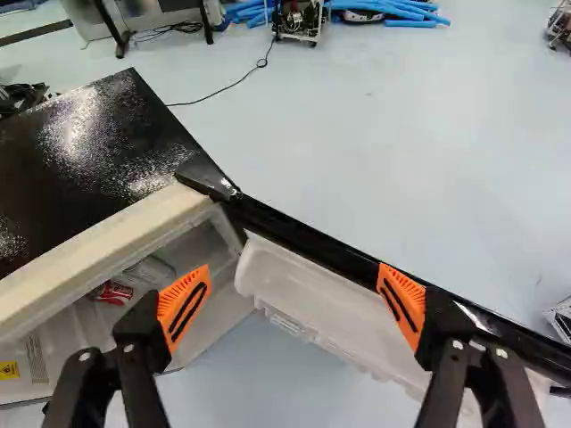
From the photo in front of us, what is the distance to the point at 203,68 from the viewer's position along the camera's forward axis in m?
1.986

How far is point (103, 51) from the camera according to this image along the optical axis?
2.181 meters

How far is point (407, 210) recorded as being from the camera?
1234 millimetres

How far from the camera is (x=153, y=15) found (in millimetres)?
2260

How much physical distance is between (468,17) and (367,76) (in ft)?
7.661

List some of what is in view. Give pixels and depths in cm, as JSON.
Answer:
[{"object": "red can", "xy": [114, 293], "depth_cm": 53.5}, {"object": "fridge", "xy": [80, 151], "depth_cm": 31.7}]

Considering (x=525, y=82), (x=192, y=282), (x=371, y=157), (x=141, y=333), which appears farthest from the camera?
(x=525, y=82)

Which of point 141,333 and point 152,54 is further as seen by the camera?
point 152,54

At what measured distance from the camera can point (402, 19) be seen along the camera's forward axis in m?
2.449

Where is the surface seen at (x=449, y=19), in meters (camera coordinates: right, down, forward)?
(2.020, -2.646, 2.662)

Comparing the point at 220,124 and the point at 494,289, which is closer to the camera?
the point at 494,289

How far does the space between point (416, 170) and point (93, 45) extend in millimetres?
3557

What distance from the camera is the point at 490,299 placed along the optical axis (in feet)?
3.280

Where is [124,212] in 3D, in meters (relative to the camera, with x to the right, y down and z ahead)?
(-0.209, -0.012, 0.262)

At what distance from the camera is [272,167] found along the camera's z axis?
138.8 centimetres

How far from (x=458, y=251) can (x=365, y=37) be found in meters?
2.535

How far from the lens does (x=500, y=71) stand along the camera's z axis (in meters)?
2.030

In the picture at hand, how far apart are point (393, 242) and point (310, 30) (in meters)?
2.258
